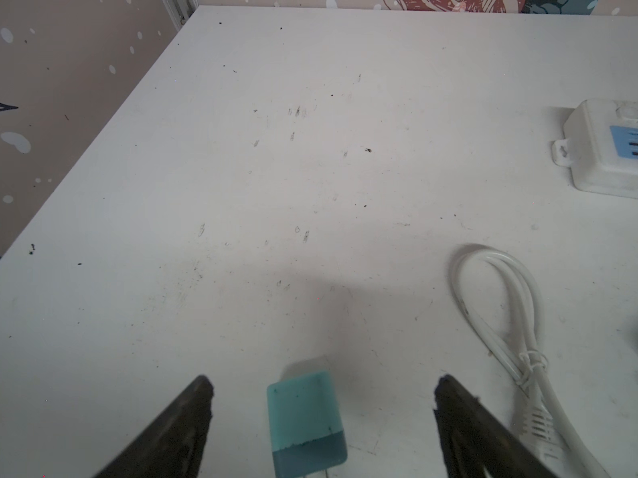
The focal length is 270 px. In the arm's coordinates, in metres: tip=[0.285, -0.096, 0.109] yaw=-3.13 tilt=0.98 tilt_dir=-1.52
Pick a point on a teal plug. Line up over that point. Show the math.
Teal plug: at (304, 424)
Where the gripper would land: (326, 392)
Gap right in the picture ~ -0.012 m
Gap up in the picture ~ -0.015 m
Picture right, in the arm's axes = (cos(yaw), sin(yaw)) = (cos(-3.13), sin(-3.13)) = (-1.000, -0.012)
Picture up, in the arm's axes = (-sin(yaw), cos(yaw)) = (0.012, -1.000)
Move = gap right * picture right + gap up * picture up = -0.012 * (-1.000, -0.012) + (-0.015) * (0.012, -1.000) = (0.012, 0.015) m
Goal = tip + move = (0.285, -0.096) + (0.012, 0.015) = (0.297, -0.081) m
Length of the move = sqrt(0.012**2 + 0.015**2) = 0.019 m
Lined up to begin with (within 0.02 m)? 0.019 < 0.02, so yes
